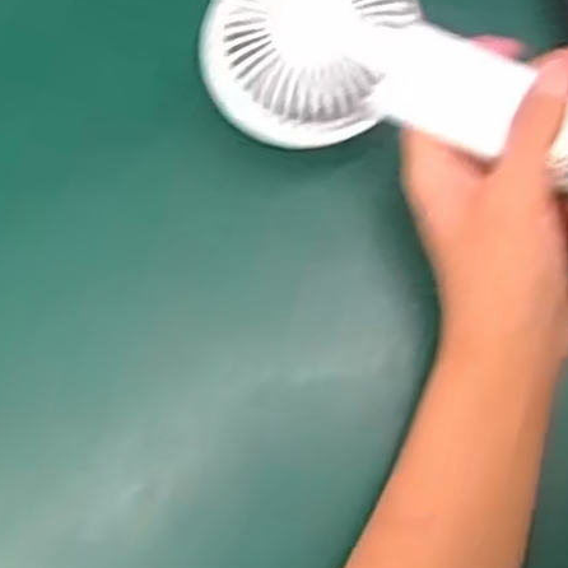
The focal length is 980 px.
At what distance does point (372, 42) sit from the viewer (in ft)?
1.291

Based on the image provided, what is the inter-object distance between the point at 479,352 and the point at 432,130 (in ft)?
0.307

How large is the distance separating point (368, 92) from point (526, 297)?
103 millimetres

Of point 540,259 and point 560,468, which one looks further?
point 560,468

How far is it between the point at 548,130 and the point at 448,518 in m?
0.156

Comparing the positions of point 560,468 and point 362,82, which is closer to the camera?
point 362,82

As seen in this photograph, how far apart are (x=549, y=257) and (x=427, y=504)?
0.106m

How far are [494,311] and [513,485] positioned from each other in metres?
0.068

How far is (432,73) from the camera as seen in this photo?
402 mm

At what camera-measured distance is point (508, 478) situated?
0.395 meters

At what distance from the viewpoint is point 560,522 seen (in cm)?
45.5

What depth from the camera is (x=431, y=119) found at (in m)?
0.407

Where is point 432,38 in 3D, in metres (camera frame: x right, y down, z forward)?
(0.062, -0.103, 0.406)

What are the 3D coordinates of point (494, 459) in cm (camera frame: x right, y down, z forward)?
(8.2, 6.8, 39.3)

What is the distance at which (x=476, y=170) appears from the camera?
407mm

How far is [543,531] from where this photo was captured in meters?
0.456

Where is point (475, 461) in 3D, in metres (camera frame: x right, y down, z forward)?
(0.074, 0.068, 0.392)

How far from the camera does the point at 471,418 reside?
1.288 ft

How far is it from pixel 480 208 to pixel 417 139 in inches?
1.77

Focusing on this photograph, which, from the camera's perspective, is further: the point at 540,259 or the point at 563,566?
the point at 563,566

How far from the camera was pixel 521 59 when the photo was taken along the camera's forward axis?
0.410 metres
